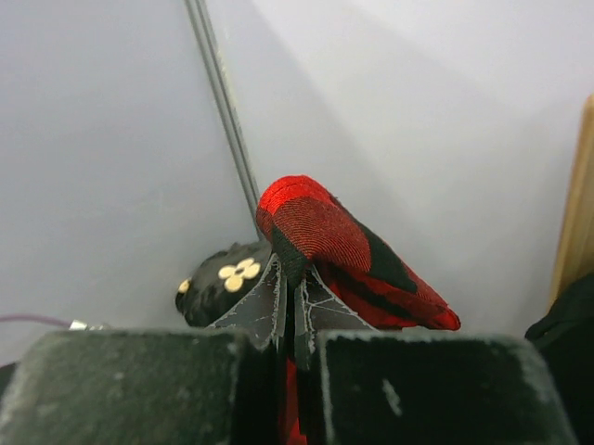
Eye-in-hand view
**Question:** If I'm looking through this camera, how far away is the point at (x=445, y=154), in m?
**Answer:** around 0.606 meters

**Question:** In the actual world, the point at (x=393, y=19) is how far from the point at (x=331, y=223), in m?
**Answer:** around 0.546 meters

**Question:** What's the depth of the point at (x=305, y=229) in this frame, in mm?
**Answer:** around 120 millimeters

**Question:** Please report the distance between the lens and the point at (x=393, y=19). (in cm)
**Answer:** around 55.1 centimeters

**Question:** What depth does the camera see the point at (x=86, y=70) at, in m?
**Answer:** around 0.669 meters

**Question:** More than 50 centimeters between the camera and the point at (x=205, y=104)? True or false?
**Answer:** true

